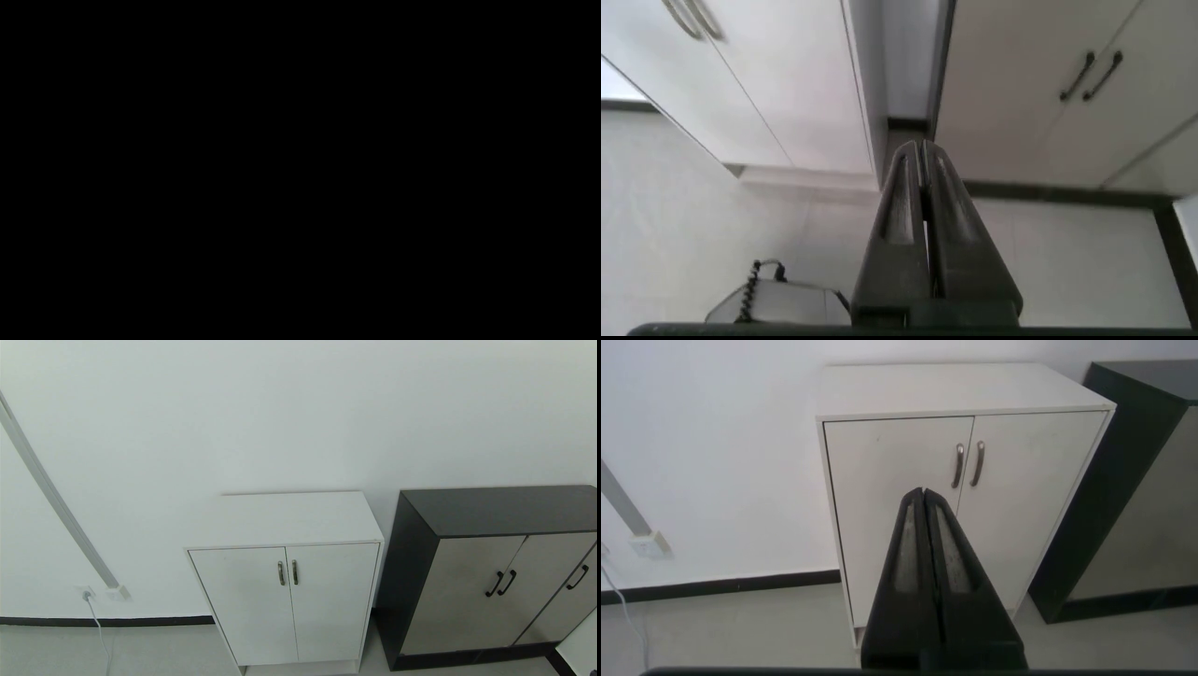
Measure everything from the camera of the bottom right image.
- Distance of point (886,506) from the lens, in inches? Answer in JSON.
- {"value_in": 22.0}
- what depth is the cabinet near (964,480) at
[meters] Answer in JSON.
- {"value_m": 0.554}
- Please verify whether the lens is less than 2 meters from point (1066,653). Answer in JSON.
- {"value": true}
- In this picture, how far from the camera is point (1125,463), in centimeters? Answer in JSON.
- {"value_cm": 66.2}
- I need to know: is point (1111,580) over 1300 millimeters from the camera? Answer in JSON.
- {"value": false}
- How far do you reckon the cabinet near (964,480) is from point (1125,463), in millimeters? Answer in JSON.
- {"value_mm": 391}
